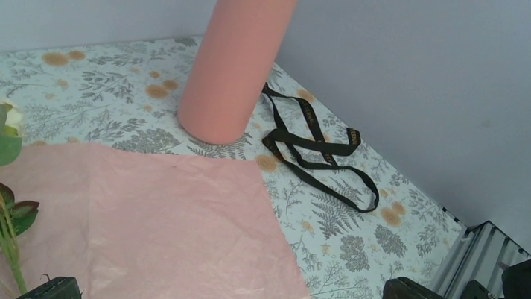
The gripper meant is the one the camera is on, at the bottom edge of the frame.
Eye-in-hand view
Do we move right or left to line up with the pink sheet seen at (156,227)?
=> left
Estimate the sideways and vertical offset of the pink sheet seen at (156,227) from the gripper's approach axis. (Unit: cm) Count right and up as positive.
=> [-9.6, -16.1]
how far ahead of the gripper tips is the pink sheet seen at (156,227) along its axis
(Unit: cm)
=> 27.7
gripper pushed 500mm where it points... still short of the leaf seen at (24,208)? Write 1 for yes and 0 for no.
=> 0
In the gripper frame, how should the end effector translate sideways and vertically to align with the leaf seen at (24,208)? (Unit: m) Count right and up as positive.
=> [-0.231, -0.111]
